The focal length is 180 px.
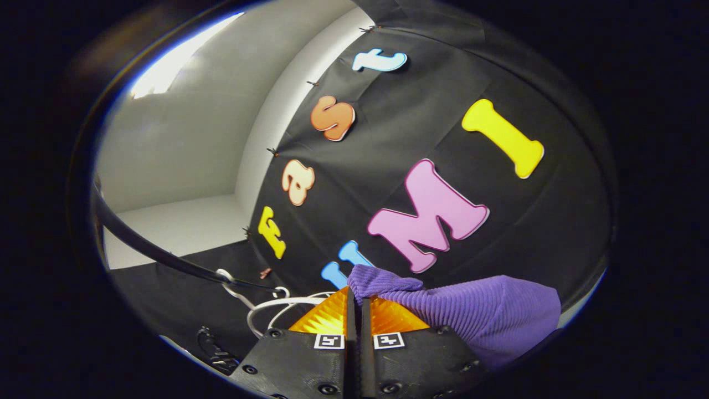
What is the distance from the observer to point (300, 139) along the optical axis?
0.80 meters

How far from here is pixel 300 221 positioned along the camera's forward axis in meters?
0.81

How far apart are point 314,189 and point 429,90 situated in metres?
0.63

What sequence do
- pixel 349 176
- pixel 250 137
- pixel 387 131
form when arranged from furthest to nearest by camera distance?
1. pixel 250 137
2. pixel 349 176
3. pixel 387 131

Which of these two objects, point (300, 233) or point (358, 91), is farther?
point (300, 233)

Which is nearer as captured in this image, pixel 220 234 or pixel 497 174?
pixel 497 174

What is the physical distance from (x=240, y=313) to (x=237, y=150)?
2.09m

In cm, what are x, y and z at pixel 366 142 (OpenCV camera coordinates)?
(4.1, -24.5, 59.1)

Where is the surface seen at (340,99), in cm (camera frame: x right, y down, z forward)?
(-6.6, -51.6, 64.6)

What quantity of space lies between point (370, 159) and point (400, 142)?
12.3cm

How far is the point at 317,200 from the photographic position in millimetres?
735

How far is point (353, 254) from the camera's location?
0.64m

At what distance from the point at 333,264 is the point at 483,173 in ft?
2.18

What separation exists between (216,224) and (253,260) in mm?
1049

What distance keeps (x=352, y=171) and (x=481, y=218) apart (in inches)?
18.22

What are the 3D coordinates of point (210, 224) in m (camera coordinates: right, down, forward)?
(-1.689, 0.277, 1.535)

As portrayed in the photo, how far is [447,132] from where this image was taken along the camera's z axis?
1.417ft

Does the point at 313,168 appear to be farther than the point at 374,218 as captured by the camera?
Yes

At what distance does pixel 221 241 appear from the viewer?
58.62 inches

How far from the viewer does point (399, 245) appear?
21.02 inches

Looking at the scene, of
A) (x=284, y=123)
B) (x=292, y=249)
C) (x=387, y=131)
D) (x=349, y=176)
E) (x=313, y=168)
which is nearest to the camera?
(x=387, y=131)

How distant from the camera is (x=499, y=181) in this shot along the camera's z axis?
35.4 centimetres

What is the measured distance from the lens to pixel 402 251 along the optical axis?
0.53m
